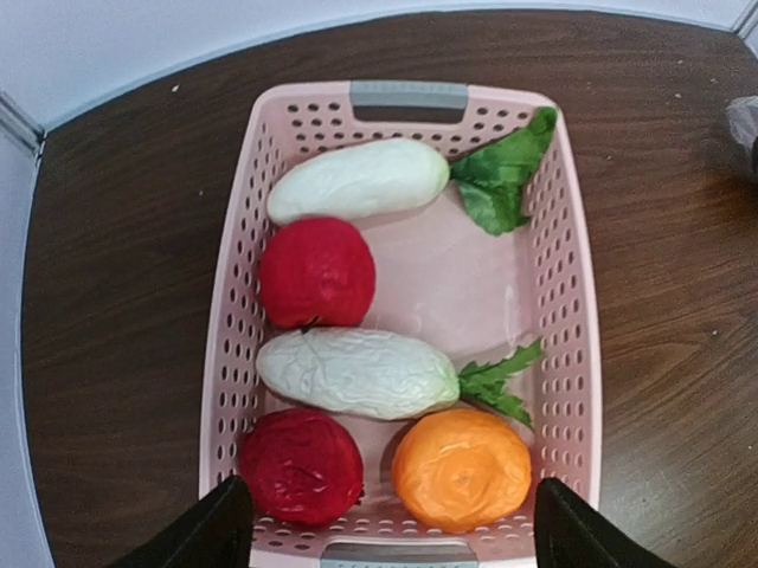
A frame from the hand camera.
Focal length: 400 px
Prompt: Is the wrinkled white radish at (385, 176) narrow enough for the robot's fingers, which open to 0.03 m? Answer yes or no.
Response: no

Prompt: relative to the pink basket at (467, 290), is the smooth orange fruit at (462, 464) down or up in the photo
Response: down

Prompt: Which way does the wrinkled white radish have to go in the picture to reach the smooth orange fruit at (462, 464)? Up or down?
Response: down

